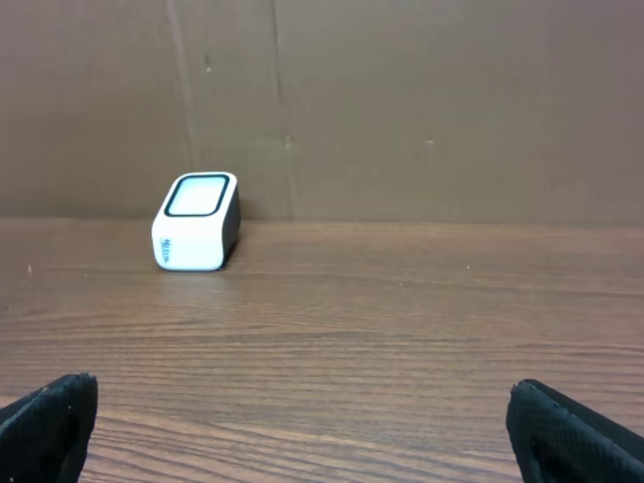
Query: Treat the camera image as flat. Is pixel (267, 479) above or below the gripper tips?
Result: In the camera image, pixel (267, 479) is below the gripper tips.
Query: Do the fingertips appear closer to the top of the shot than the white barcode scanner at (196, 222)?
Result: No.
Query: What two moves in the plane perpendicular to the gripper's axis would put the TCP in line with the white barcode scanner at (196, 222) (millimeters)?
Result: Move the gripper 130 mm to the left and 127 mm down.
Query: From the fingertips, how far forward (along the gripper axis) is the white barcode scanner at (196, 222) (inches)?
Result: 16.2 in along the approach axis.
